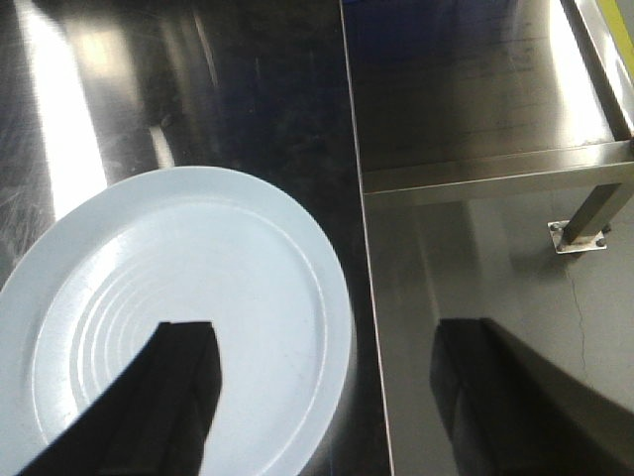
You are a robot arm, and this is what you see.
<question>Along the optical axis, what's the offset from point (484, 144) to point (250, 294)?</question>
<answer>approx. -49.6 cm</answer>
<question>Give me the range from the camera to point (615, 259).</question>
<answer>approx. 104.3 cm</answer>
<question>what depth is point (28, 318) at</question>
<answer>approx. 25.2 cm</answer>
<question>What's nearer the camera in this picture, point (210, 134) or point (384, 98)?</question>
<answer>point (210, 134)</answer>
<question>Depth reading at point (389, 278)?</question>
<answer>approx. 111.0 cm</answer>
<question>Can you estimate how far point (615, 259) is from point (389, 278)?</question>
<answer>approx. 46.8 cm</answer>
